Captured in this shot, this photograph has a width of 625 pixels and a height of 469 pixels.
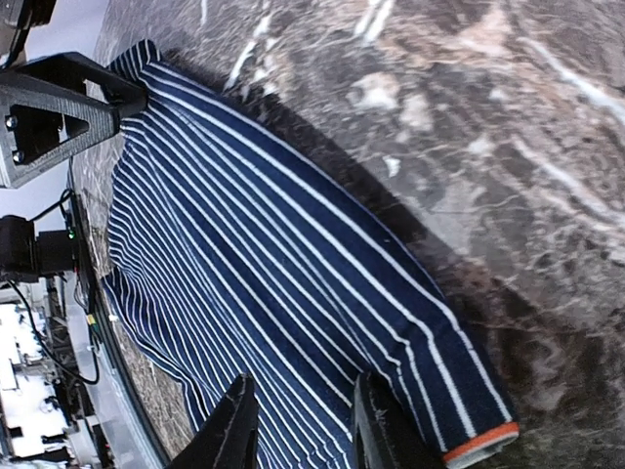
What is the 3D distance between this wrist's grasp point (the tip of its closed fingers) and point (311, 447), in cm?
3.0

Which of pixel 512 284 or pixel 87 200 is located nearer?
pixel 512 284

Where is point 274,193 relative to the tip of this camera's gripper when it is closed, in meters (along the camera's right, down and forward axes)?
(-0.010, -0.065, 0.016)

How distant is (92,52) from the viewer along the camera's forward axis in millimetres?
408

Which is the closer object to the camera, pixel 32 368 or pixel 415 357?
pixel 415 357

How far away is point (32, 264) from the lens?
349 millimetres

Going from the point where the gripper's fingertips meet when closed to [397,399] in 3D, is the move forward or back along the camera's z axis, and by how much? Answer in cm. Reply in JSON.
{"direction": "back", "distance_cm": 1.7}

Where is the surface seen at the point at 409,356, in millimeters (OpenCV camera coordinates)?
(26, 30, 77)

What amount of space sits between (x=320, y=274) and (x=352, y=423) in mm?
47

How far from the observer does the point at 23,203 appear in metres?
0.512

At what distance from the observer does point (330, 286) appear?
0.314 ft

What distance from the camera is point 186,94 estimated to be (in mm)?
149

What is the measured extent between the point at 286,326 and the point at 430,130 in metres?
0.077

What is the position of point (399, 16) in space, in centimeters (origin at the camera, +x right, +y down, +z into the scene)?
(2.8, -6.3, 8.0)

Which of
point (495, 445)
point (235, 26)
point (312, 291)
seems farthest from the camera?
point (235, 26)

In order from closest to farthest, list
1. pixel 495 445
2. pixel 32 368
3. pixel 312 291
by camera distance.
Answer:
1. pixel 495 445
2. pixel 312 291
3. pixel 32 368

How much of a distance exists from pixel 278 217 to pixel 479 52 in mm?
78

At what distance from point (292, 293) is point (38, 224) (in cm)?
65.8

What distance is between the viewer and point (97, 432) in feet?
1.976

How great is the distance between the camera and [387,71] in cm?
8.6

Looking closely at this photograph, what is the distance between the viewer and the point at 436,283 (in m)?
0.080

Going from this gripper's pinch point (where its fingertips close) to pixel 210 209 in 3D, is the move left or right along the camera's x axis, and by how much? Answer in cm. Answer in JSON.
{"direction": "left", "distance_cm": 4.1}

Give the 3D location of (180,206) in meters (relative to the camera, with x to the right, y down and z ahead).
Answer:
(-0.062, -0.014, 0.160)

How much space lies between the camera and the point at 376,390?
81mm

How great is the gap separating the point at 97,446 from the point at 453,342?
96.3 cm

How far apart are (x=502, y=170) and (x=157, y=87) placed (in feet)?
0.602

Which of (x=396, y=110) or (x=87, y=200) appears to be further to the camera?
(x=87, y=200)
